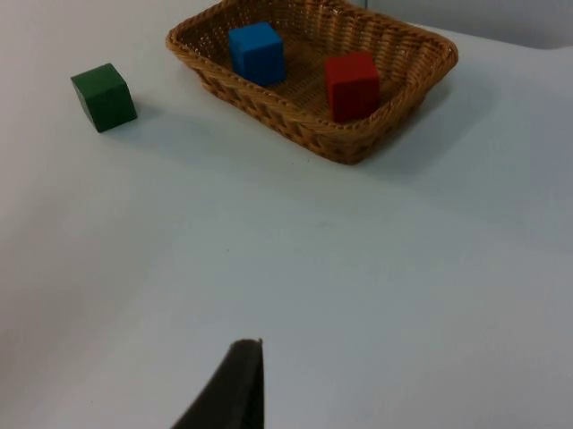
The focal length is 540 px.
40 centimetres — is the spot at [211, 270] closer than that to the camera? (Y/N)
N

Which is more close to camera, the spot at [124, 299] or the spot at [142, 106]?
spot at [124, 299]

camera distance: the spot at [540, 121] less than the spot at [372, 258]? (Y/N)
N

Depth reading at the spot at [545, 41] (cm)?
69.5

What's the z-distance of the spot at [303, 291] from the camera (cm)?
46.3

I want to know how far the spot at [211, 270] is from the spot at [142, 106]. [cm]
26.9

